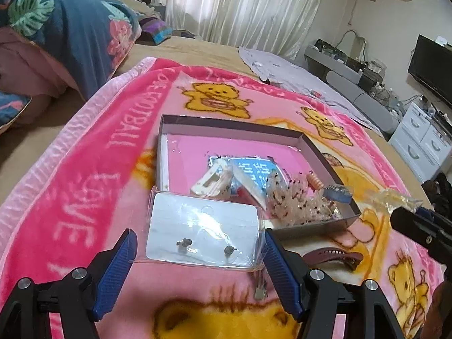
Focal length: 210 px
Input: If the arms must not cross, with one working from the image's left and the other from its right, which object goes to the right arm, the maroon hair clip seen at (332, 256) or the cream hair clip seen at (214, 180)?
Output: the maroon hair clip
Input: If you guide a person sharing the camera's view toward the maroon hair clip seen at (332, 256) by clock directions, with 12 straight ahead, is it closer to 9 o'clock or 3 o'clock?
Output: 3 o'clock
Input: Which of the maroon hair clip seen at (332, 256) or the white earring card seen at (202, 226) could a straight wire from the camera reach using the shorter length?
Output: the white earring card
